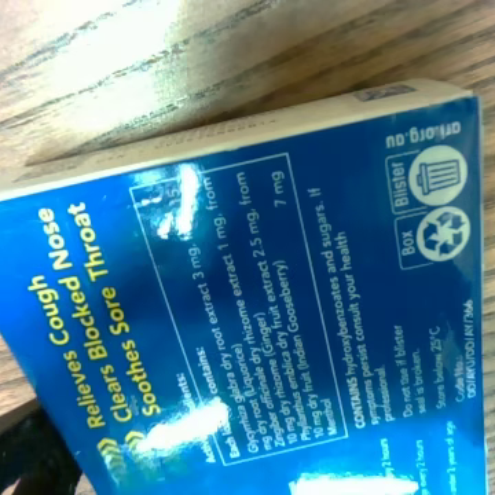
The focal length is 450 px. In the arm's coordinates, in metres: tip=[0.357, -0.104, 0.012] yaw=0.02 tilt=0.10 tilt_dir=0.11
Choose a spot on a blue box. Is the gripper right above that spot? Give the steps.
Blue box: at (256, 303)
Where the gripper would land: (292, 409)
Offset right in the image: about -0.007 m
Offset up in the image: about 0.033 m
Image right, in the arm's axes = (cos(yaw), sin(yaw)) = (cos(0.02), sin(0.02)) = (1.000, 0.020)
Image up, in the arm's axes = (-sin(yaw), cos(yaw)) = (-0.020, 1.000)
Move = offset right * image right + offset up * image up = -0.007 * (1.000, 0.020) + 0.033 * (-0.020, 1.000) = (-0.008, 0.033) m
Goal = tip + move = (0.357, -0.104) + (-0.008, 0.033) = (0.349, -0.071) m
Length of the move = sqrt((-0.008)^2 + 0.033^2) = 0.034 m
Lined up (within 0.02 m)? 0.034 >= 0.02, so no
